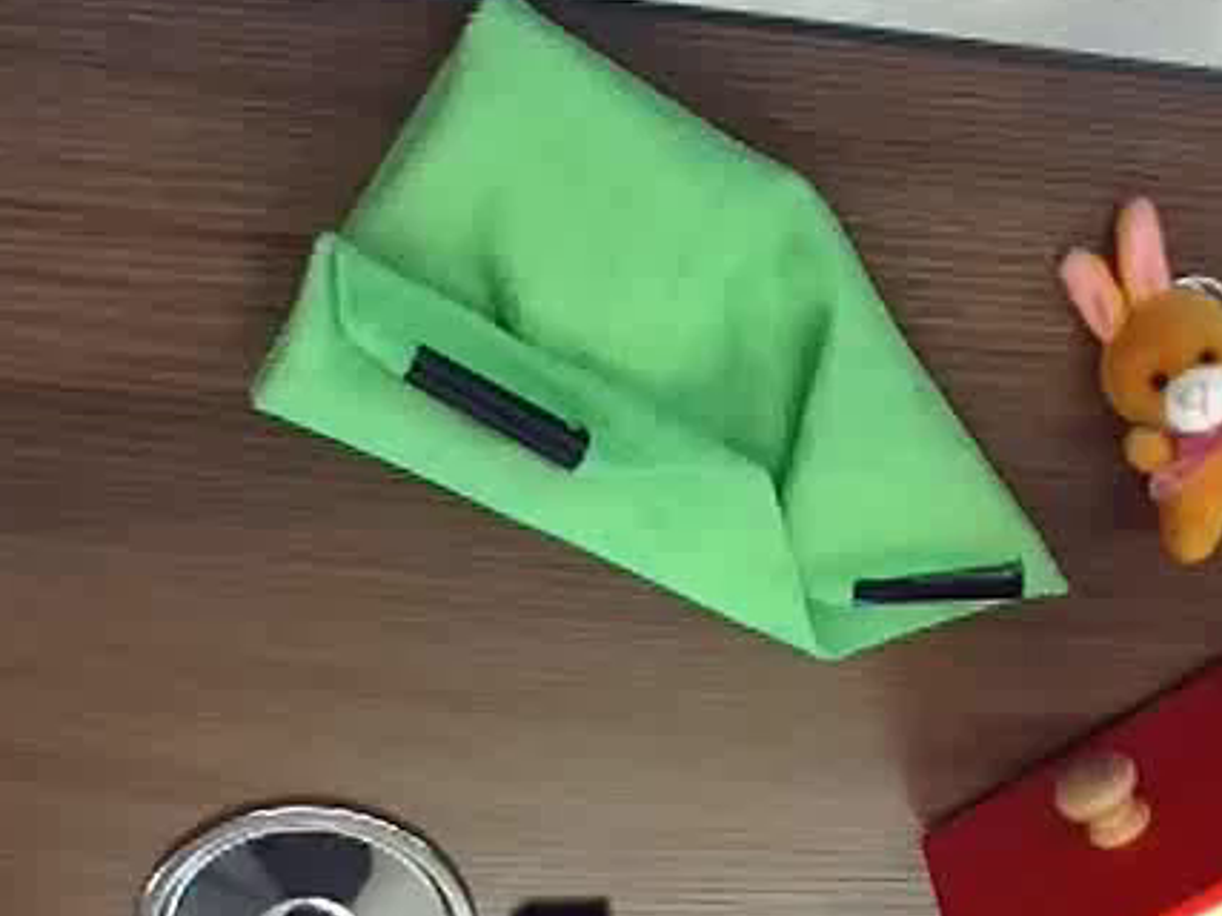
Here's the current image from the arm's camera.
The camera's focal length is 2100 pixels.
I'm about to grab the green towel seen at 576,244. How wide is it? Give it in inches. About 4.0 in.
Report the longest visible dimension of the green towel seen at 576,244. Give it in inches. It measures roughly 6.8 in.
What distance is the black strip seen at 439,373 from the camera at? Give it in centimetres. Depth: 48.5 cm.
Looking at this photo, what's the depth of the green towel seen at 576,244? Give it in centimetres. Its depth is about 49.7 cm.
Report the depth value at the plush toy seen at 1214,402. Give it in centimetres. The plush toy seen at 1214,402 sits about 50.1 cm away.
